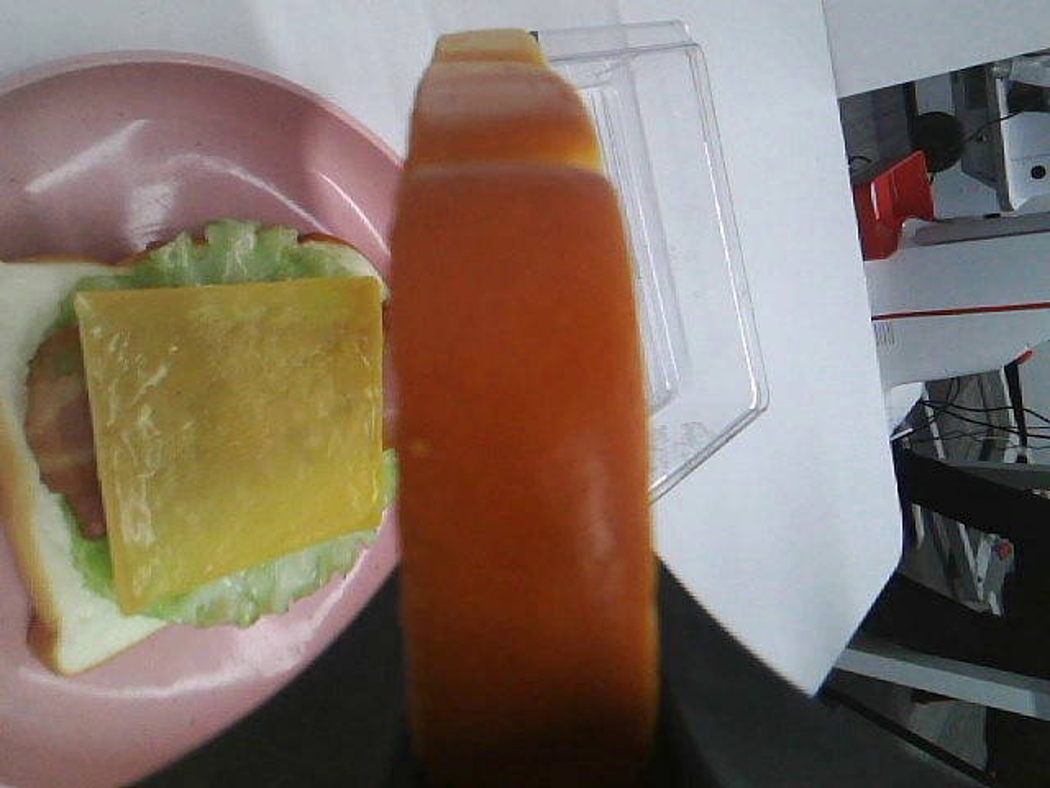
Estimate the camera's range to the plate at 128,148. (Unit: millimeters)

236 millimeters

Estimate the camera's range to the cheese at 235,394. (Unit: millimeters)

226 millimeters

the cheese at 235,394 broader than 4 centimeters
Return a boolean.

true

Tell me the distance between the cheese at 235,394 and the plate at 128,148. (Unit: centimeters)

7.9 centimeters

